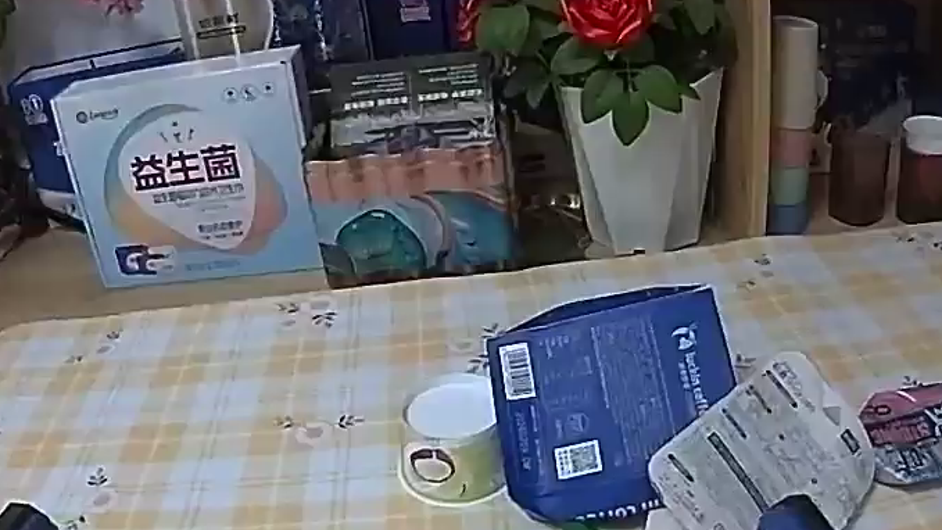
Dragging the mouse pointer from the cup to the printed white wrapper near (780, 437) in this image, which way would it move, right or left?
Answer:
right
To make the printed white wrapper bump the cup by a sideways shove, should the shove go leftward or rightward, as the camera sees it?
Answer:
leftward
